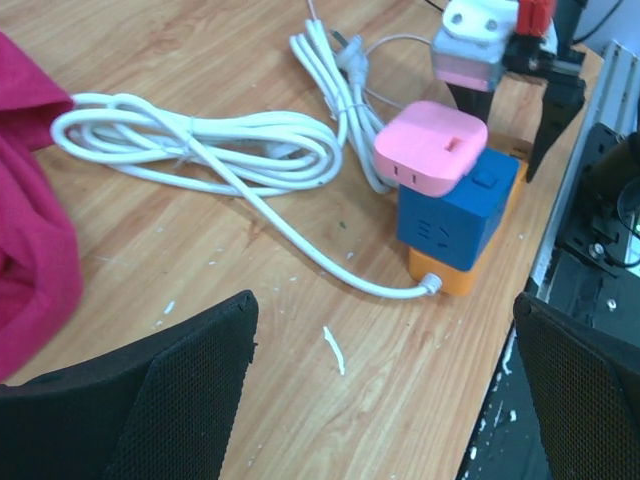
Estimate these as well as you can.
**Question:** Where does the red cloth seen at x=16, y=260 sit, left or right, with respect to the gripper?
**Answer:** Going by the photo, left.

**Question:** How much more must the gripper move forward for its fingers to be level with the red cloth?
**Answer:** Around 5.6 centimetres forward.

